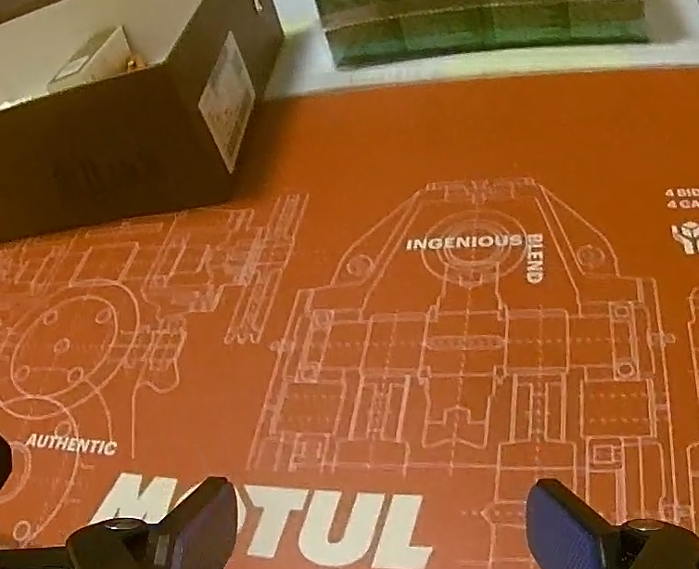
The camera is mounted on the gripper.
- which nearer the point at [181, 122] vs the point at [26, 249]: point at [181, 122]
- the point at [181, 122] distance from the point at [115, 394] (inches): 7.0
- the point at [54, 561] depth estimate (inches): 3.3
- deeper of the point at [669, 494] and the point at [20, 87]: point at [20, 87]
- camera-nearest of the point at [80, 22] and the point at [115, 394]: point at [115, 394]
